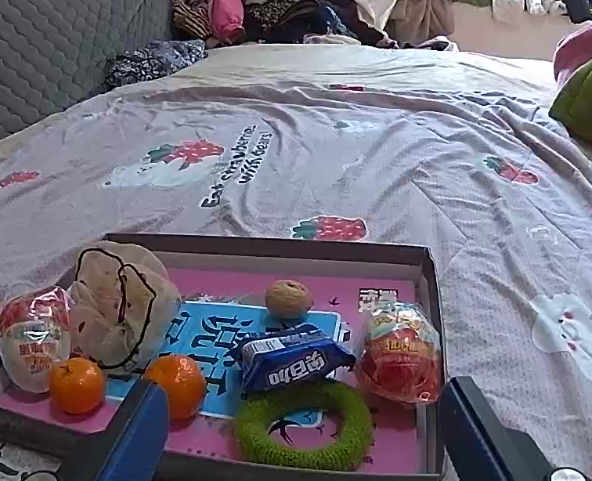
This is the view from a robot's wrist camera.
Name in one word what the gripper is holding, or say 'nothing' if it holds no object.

Nothing

Checking: how far is the walnut near [289, 298] from the shallow grey tray near [422, 261]? [m] Number only.

0.118

Identify the one closer to the camera: the spot at [474, 285] or the spot at [317, 408].

spot at [317, 408]

Can you tell how far the walnut near [289, 298] is from the camera? [m] Number only.

0.344

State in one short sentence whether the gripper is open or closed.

The gripper is open.

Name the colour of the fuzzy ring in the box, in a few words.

Bright green

Which lies at a shorter distance from the camera: the blue biscuit pack near [297, 356] or the shallow grey tray near [422, 261]?

blue biscuit pack

